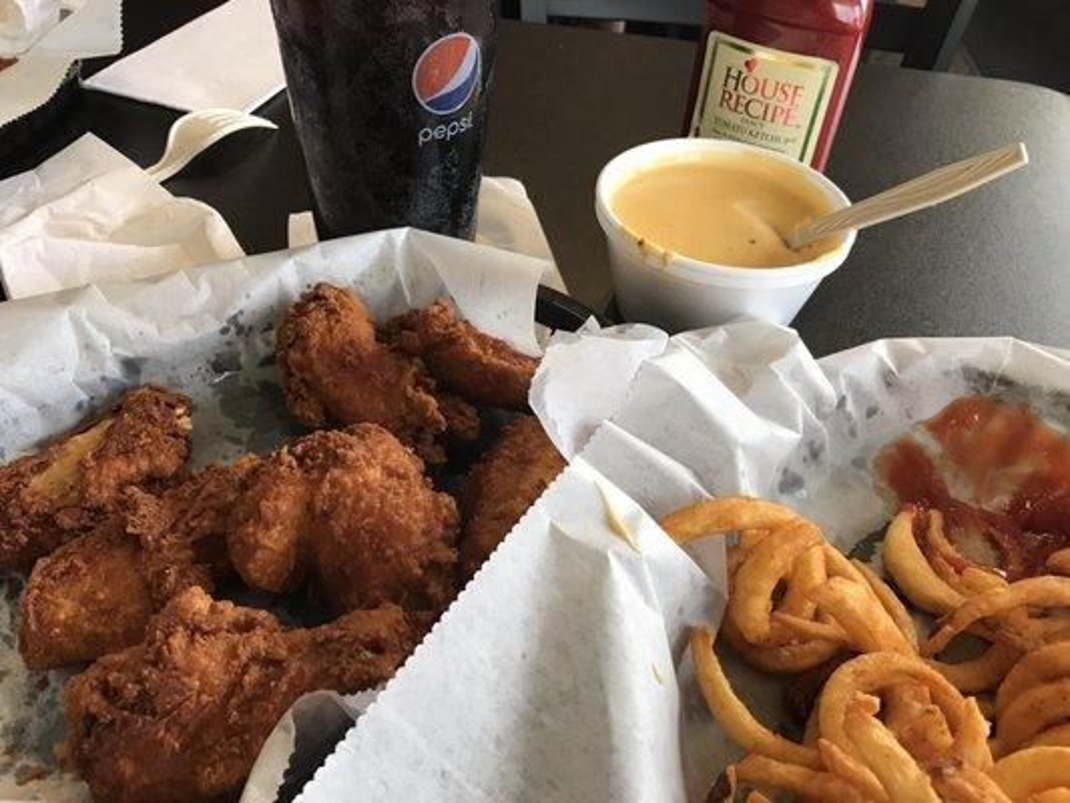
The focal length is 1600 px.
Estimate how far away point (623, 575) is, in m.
0.530
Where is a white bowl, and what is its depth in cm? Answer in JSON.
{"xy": [695, 278], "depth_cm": 62.6}
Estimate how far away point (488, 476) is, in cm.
60.3
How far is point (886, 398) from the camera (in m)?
0.633
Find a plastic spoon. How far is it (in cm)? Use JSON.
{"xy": [914, 195], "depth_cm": 61.5}
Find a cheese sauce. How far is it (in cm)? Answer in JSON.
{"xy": [721, 209], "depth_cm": 68.0}
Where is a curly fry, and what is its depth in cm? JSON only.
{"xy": [725, 518], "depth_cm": 55.9}
